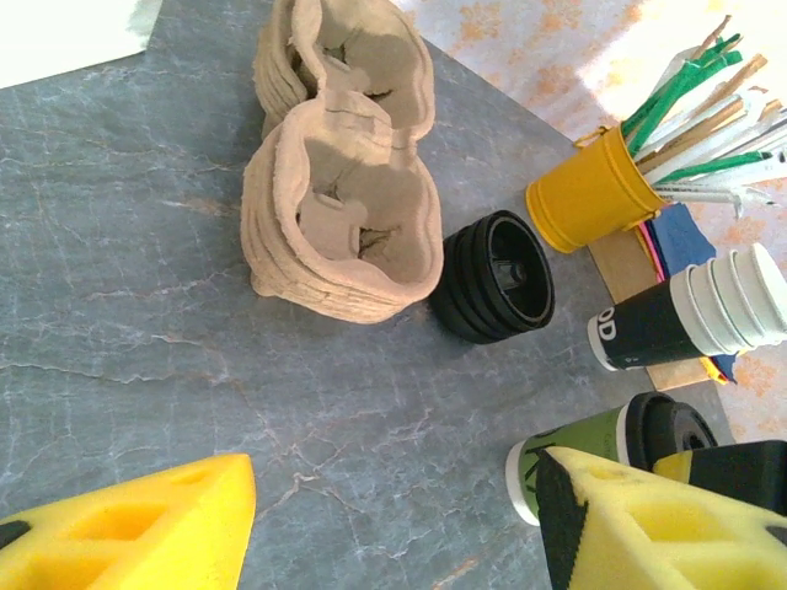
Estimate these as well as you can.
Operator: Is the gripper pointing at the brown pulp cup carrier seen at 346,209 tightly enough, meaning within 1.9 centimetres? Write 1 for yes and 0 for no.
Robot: 0
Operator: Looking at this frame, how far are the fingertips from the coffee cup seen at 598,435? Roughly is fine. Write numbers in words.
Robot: twenty-four centimetres
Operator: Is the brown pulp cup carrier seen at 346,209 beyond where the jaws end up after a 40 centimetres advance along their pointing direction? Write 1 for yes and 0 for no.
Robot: 0
